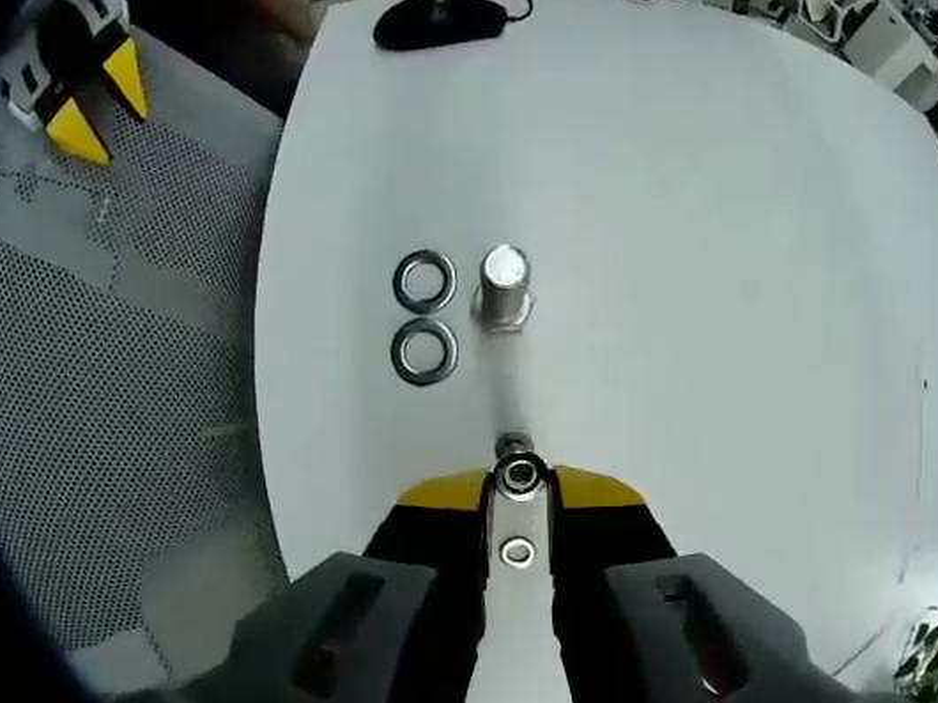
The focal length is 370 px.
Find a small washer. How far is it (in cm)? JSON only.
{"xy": [420, 259], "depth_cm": 20.6}
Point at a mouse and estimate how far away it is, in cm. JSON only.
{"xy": [443, 16], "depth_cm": 23.2}
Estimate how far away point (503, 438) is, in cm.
18.6
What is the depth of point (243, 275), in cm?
22.1
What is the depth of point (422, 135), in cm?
22.8
